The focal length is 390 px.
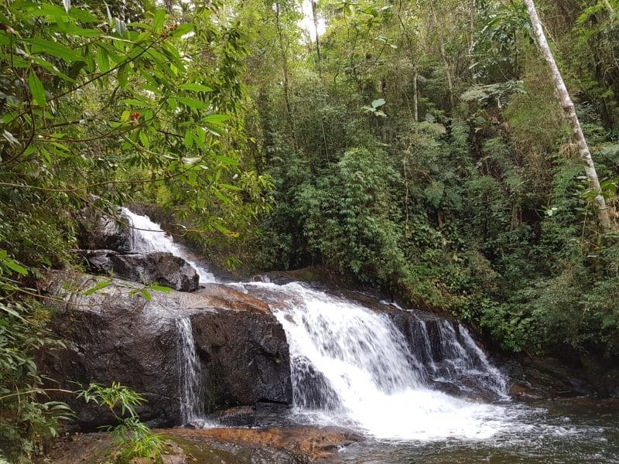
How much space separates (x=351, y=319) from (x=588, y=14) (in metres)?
9.36

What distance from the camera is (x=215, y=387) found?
6672 millimetres

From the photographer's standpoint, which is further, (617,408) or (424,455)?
(617,408)

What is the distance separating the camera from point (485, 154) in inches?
538

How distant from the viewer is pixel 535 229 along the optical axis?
476 inches

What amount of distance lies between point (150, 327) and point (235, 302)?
6.06 ft

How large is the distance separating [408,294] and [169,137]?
9144mm

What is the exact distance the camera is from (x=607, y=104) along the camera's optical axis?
36.2 ft

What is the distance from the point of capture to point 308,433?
233 inches

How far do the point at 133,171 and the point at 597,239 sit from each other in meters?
11.2

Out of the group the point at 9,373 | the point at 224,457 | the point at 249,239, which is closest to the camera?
the point at 9,373

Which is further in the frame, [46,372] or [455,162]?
[455,162]

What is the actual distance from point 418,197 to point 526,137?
353 cm

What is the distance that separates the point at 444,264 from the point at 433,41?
8996 mm

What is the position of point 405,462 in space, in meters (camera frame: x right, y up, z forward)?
(1.28, -3.07, 5.25)

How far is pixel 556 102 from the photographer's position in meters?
9.99

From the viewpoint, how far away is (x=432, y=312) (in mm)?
10719

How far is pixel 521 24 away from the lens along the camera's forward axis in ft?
30.6

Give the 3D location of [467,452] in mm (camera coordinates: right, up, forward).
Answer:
(2238, -3114, 5586)

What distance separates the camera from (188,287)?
8023mm

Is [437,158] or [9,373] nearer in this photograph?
[9,373]

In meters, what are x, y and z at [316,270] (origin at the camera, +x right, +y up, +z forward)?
(0.21, -1.10, 11.33)

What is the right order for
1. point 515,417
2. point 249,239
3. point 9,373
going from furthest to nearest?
point 249,239
point 515,417
point 9,373
